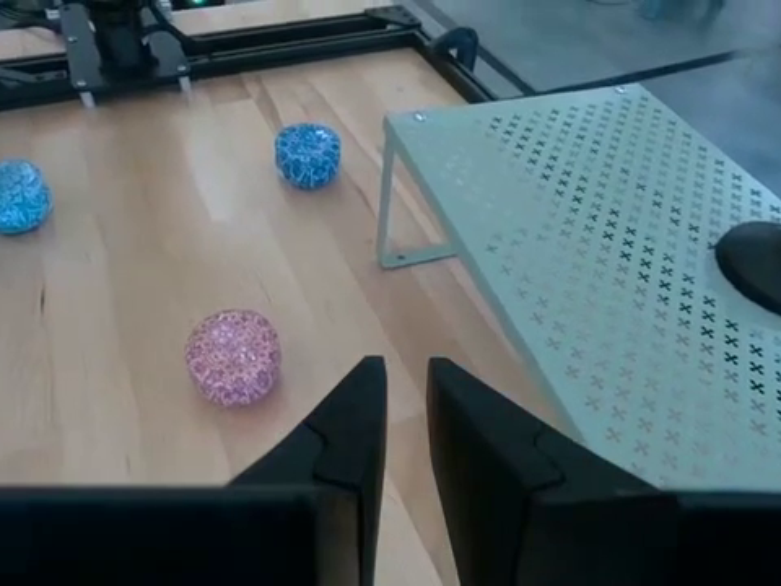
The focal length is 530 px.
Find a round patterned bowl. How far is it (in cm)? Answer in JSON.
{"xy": [308, 145], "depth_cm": 49.5}
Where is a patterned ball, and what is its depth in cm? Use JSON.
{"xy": [231, 352], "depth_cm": 34.7}
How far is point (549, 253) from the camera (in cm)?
28.8
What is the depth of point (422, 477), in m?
0.341
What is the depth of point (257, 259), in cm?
45.2
